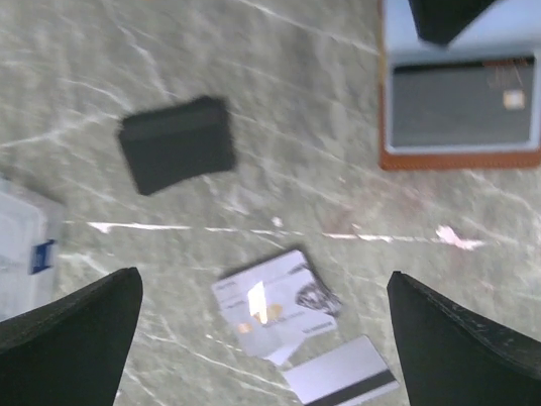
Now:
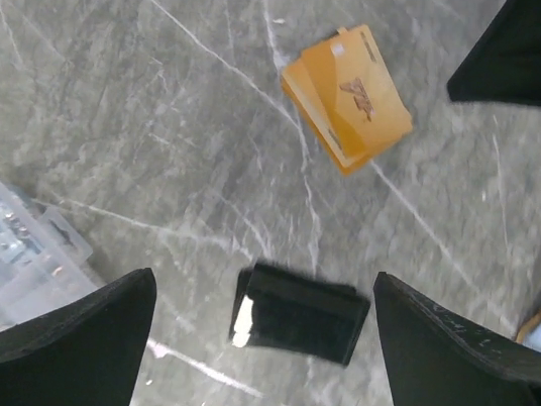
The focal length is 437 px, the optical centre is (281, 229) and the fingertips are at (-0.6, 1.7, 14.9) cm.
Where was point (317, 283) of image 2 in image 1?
[177, 109]
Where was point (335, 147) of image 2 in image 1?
out of view
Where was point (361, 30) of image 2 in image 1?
out of view
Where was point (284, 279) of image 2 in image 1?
[151, 120]
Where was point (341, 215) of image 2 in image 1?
[161, 36]
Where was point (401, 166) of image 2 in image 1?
out of view
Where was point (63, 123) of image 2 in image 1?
out of view
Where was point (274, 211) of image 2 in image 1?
[111, 68]
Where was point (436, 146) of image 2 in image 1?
out of view
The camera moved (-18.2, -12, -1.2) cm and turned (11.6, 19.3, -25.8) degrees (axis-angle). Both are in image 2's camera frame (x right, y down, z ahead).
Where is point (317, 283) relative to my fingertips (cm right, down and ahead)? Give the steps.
In image 1: (177, 109)
Lens distortion: small
With the camera's turn undone = (177, 109) rotated by (-11.6, -19.3, 25.8) degrees = (68, 119)
Shift in x = 68 - 317 = -249 px
Pixels from centre = 68 - 281 = -213 px
Depth = (focal length · move right - pixels from centre · move ahead) / shift = (437 · (-18.2) - (-213) · (-1.2)) / (-249) = (-7953.4 - 255.6) / (-249) = -8209 / (-249) = 33.0 cm
Right of the camera = (x - centre x) · depth / focal length = (317 - 281) · 33.0 / 437 = 2.7 cm
Down from the camera = (y - centre y) · depth / focal length = (283 - 229) · 33.0 / 437 = 4.1 cm
Offset = (right, down, depth) - fingertips = (2.7, 4.1, 33.0) - (-0.6, 1.7, 14.9) = (3.3, 2.4, 18.1) cm
If I closed now, would that point be between the fingertips? no
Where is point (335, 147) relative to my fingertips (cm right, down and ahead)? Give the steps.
In image 1: out of view, so can't triangulate
Estimated depth ≈ 32.1 cm
Right of the camera = (x - centre x) · depth / focal length = (335 - 281) · 32.1 / 437 = 4.0 cm
Down from the camera = (y - centre y) · depth / focal length = (147 - 229) · 32.1 / 437 = -6.0 cm
Offset = (right, down, depth) - fingertips = (4.0, -6.0, 32.1) - (-0.6, 1.7, 14.9) = (4.6, -7.7, 17.2) cm
If I closed now, would that point be between the fingertips? no
